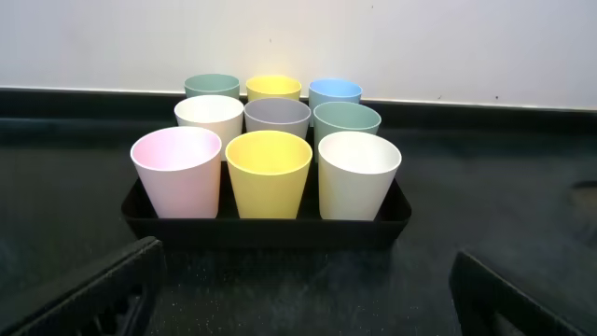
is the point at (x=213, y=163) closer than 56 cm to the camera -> Yes
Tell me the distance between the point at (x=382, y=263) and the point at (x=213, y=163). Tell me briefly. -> Measured point to point, the point at (x=382, y=263) and the point at (x=213, y=163) are 18.0 cm apart.
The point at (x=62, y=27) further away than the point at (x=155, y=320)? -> Yes
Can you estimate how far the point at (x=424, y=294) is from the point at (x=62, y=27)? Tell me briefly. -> Taking depth into account, the point at (x=62, y=27) and the point at (x=424, y=294) are 56.8 cm apart.
